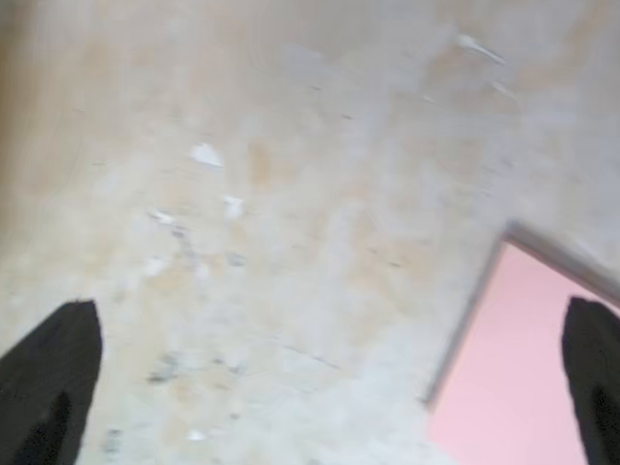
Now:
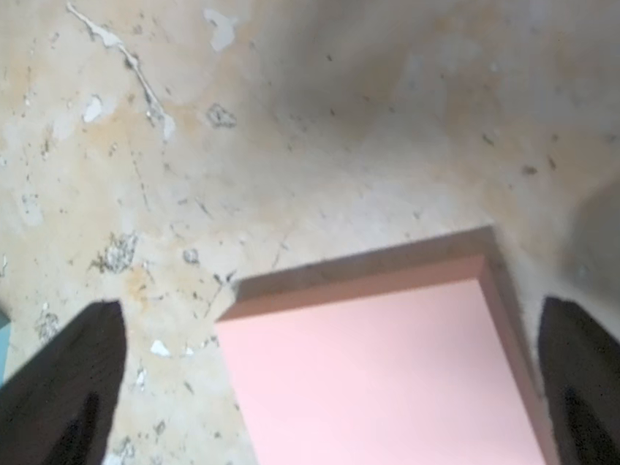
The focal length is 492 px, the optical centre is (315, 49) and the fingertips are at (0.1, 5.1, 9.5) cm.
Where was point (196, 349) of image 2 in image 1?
[221, 428]
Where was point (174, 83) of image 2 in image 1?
[206, 242]
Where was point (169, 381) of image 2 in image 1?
[201, 459]
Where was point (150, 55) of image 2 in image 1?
[190, 226]
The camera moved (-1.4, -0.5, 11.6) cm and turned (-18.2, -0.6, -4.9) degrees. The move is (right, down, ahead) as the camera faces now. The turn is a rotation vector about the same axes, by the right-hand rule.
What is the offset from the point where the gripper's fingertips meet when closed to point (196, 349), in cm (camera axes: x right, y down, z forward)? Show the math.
In image 1: (221, 428)
Lens distortion: small, but non-square pixels can throw off triangulation
Estimated depth: about 15.2 cm
Right of the camera: about -3.7 cm
Down from the camera: about 8.7 cm
From the fingertips = (right, down, depth) - fingertips = (-3.7, 8.7, 15.2) - (0.1, 5.1, 9.5) = (-3.8, 3.6, 5.7) cm
Between the fingers? no
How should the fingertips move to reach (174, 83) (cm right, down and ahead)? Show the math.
In image 1: (206, 242)
Lens distortion: small
With the camera's turn undone = (206, 242) rotated by (18.2, 0.6, 4.9) degrees = (210, 68)
Shift in x = 210 - 174 = 36 px
Pixels from centre = 210 - 315 = -105 px
Depth = (focal length * move right - pixels from centre * move ahead) / shift = (492 * (-1.4) - (-105) * 11.6) / 36 = (-688.8 - (-1218)) / 36 = 529.2 / 36 = 14.7 cm
Right of the camera = (x - centre x) * depth / focal length = (174 - 315) * 14.7 / 492 = -4.2 cm
Down from the camera = (y - centre y) * depth / focal length = (83 - 49) * 14.7 / 492 = 1.0 cm
From the fingertips = (right, down, depth) - fingertips = (-4.2, 1.0, 14.7) - (0.1, 5.1, 9.5) = (-4.3, -4.1, 5.2) cm
Between the fingers? no
